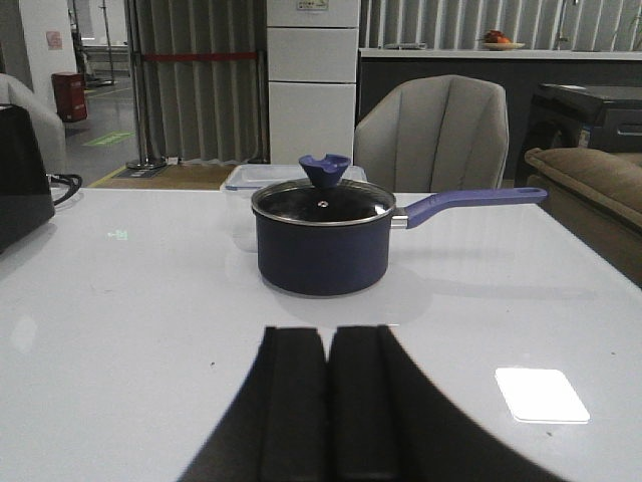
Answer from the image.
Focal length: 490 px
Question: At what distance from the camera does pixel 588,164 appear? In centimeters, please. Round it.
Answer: Around 142 centimeters

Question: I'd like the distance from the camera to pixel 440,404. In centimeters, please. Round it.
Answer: Around 9 centimeters

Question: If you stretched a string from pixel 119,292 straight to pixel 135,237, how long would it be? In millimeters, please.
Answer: Around 165 millimeters

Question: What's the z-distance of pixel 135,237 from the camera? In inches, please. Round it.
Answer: Around 28 inches

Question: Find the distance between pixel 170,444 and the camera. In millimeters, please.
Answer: Around 355 millimeters

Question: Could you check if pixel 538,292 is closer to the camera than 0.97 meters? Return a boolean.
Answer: True

